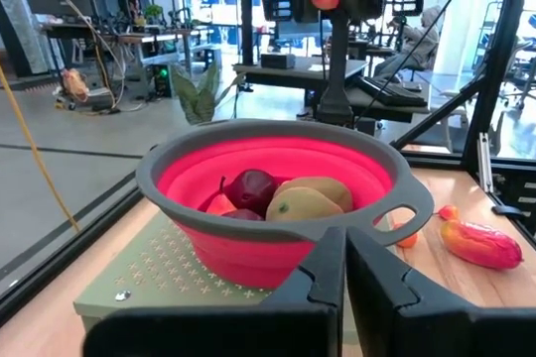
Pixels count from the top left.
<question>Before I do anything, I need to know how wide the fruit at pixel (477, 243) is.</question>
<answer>5.9 centimeters, roughly.</answer>
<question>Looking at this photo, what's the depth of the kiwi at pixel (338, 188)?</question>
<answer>Close to 26.9 centimeters.</answer>
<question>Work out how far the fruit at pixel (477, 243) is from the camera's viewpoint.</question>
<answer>Around 48.9 centimeters.</answer>
